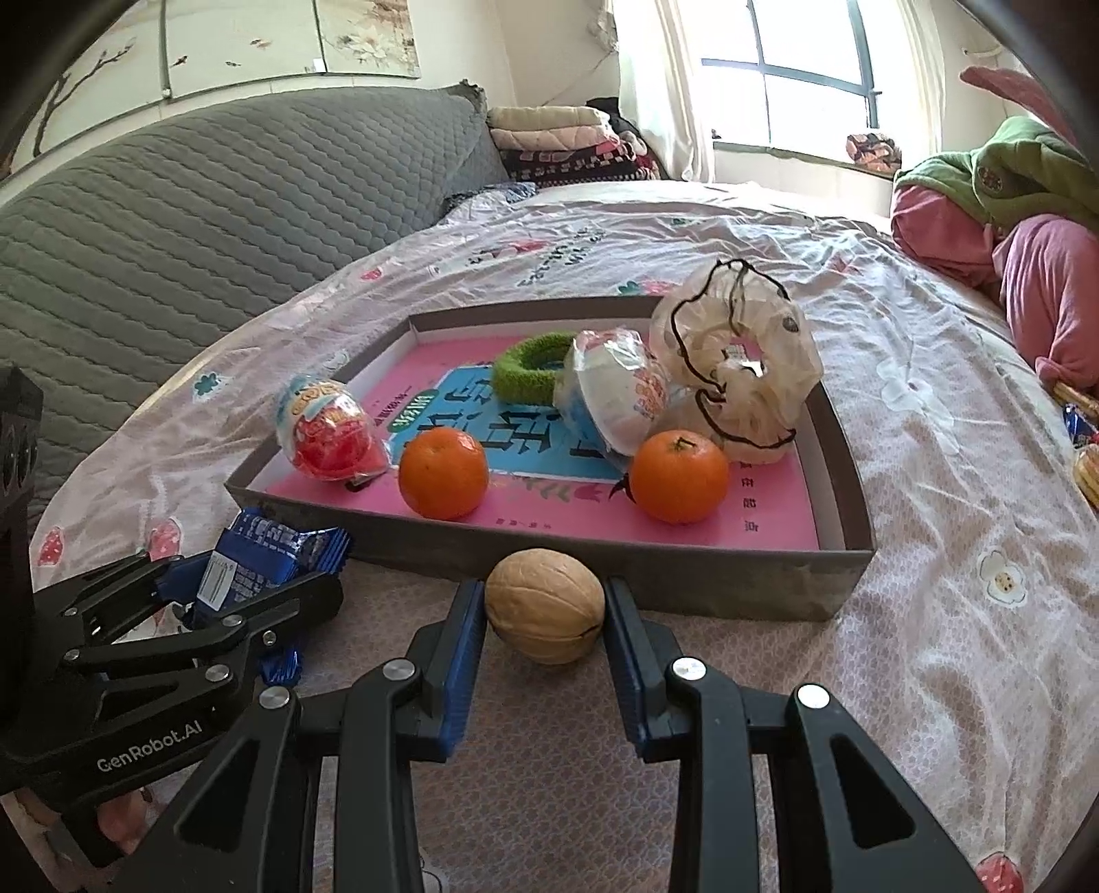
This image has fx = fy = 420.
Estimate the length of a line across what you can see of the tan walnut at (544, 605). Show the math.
Real size: about 2.9 cm
Edges: (518, 651), (572, 558)
Size in the image = sqrt((572 - 518)^2 + (651 - 558)^2) = 108 px
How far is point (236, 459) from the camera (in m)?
0.266
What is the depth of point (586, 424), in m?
0.174
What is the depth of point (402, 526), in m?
0.145
